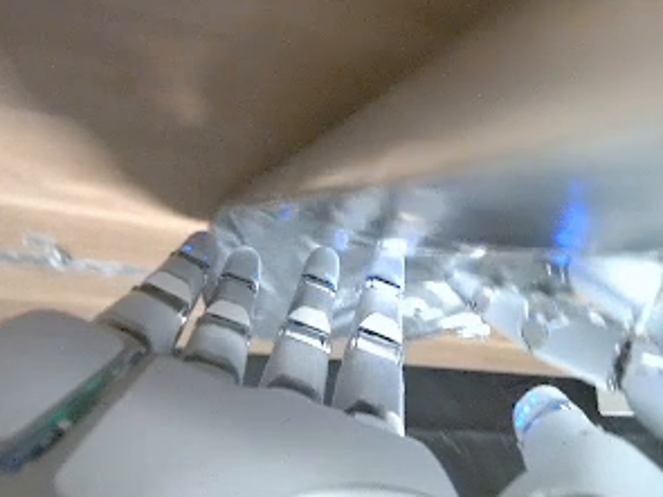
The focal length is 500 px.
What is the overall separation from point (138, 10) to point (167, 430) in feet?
0.269

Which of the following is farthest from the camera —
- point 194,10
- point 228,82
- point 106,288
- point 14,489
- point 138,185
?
point 106,288

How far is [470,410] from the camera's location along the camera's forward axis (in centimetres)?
64.7

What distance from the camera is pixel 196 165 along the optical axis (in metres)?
0.165

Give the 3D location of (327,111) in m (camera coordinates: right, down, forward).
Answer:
(-0.001, -0.034, 0.137)

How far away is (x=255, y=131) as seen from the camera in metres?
0.146

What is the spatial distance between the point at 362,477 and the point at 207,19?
0.090 meters

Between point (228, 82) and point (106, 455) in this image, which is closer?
point (106, 455)

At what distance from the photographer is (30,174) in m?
0.173

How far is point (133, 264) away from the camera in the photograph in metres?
0.264

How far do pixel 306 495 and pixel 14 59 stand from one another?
11.6 cm

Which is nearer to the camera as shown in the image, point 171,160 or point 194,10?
point 194,10

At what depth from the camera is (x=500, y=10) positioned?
0.336 feet

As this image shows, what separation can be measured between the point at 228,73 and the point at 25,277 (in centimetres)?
23.5

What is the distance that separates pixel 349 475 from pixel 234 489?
15mm

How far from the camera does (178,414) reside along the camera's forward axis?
0.214 feet

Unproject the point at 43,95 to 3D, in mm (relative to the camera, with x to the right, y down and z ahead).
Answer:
(-76, -37, 133)

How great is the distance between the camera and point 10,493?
2.04 inches

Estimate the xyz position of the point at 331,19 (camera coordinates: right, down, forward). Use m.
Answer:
(0.000, -0.044, 0.107)

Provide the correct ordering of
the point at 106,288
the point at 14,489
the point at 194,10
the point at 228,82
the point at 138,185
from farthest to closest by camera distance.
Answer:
the point at 106,288 > the point at 138,185 > the point at 228,82 > the point at 194,10 > the point at 14,489

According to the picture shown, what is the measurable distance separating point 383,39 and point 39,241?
0.200 meters

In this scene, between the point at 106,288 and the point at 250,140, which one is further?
the point at 106,288

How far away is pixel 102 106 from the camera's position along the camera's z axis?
13.7 cm
